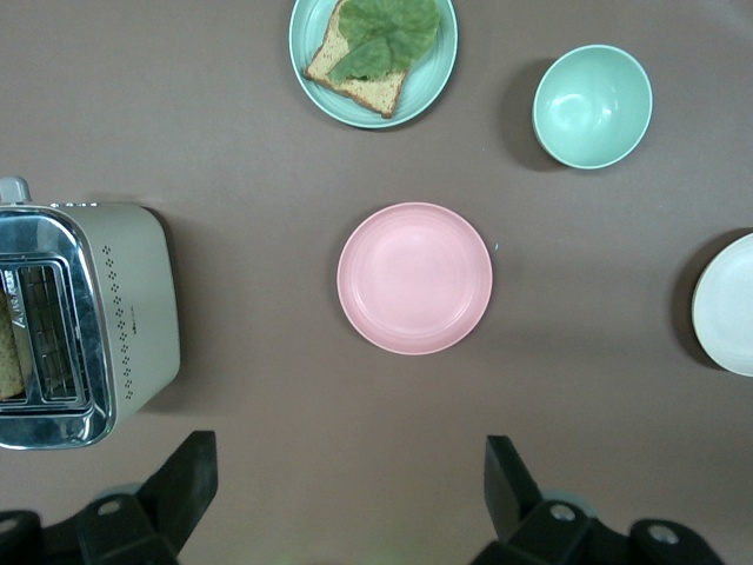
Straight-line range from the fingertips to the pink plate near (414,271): 45 centimeters.
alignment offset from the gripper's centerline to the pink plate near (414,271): Right by 5 centimeters / up by 4 centimeters.
